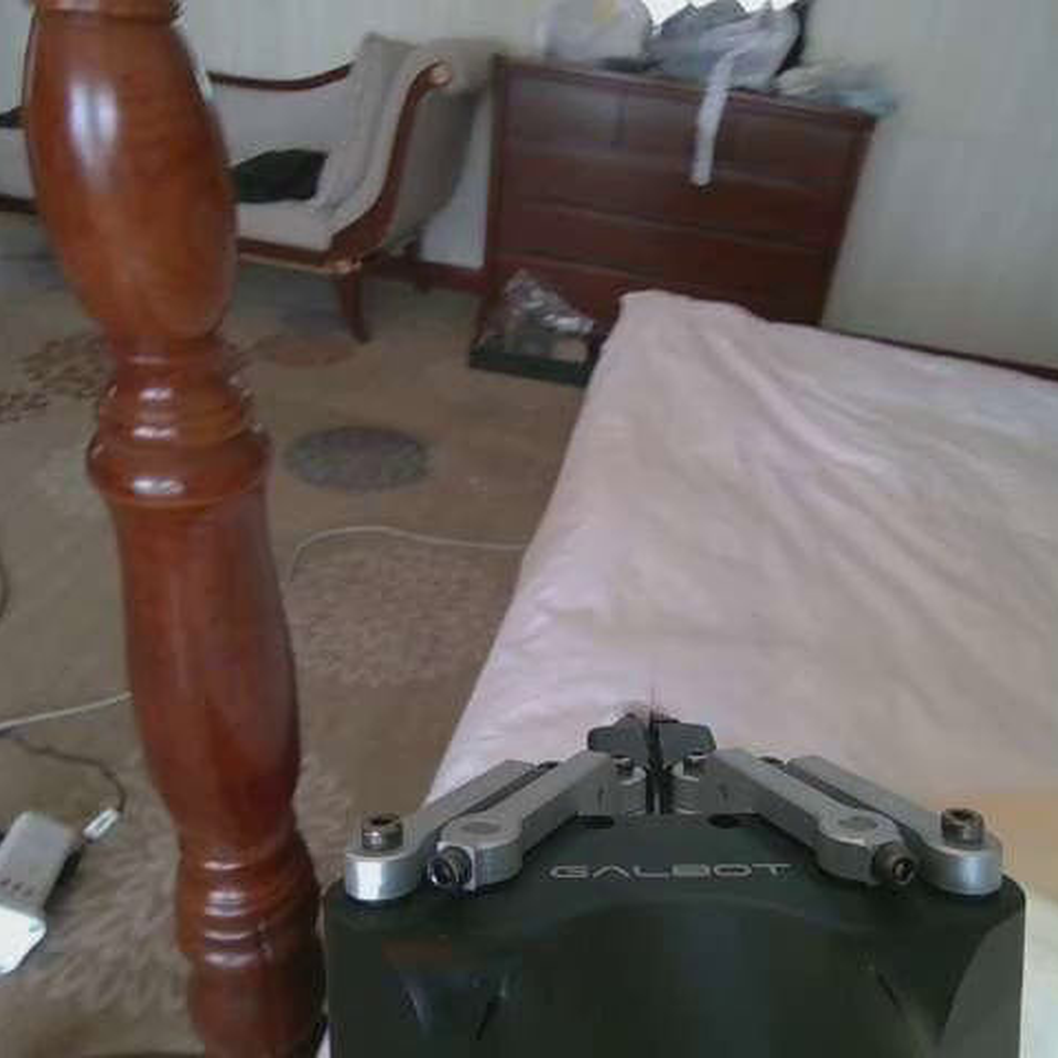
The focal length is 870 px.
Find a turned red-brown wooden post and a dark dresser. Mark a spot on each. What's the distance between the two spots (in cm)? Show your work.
Turned red-brown wooden post: at (124, 137), depth ≈ 34.2 cm
Dark dresser: at (600, 210), depth ≈ 279.9 cm
Offset in the image plane ≈ 92.3 cm
Depth offset = 279.9 - 34.2 = 245.7 cm
Total distance = sqrt(offset in the image plane^2 + depth offset^2) = sqrt(92.3^2 + 245.7^2) = 262.5 cm
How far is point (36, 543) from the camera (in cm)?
170.4
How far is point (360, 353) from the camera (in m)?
2.747
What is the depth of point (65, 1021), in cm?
96.9
